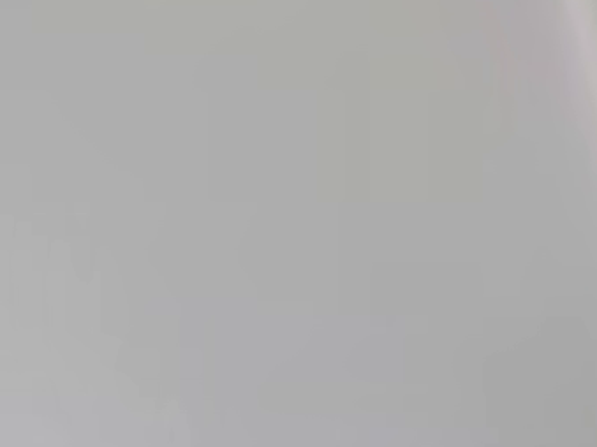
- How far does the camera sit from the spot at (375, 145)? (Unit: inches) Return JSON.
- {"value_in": 17.4}
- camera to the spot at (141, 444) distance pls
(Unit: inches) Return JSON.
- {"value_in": 15.5}
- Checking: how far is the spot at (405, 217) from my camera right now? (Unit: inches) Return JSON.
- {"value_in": 16.7}
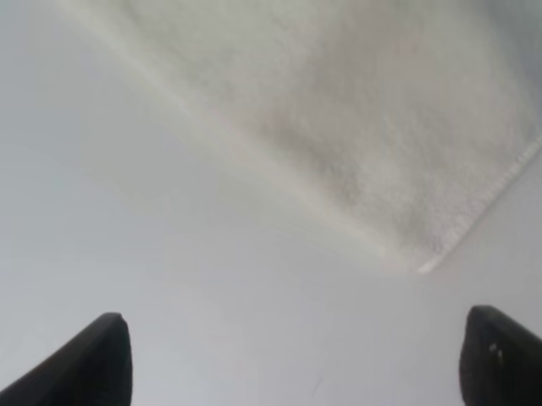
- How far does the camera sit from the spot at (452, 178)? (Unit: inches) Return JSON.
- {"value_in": 10.5}
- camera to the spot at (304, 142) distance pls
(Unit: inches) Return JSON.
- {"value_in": 10.7}
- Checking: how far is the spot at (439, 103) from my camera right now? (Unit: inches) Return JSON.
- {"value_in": 10.4}
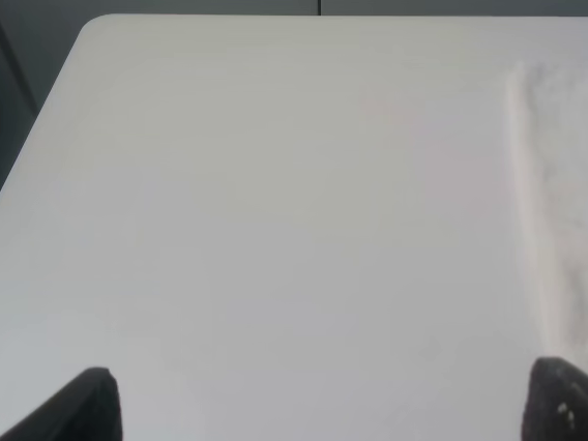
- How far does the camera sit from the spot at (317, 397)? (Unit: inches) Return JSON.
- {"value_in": 15.2}
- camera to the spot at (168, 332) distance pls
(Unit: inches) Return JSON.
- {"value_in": 16.5}
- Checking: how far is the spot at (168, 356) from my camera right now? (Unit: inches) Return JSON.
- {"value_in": 16.1}
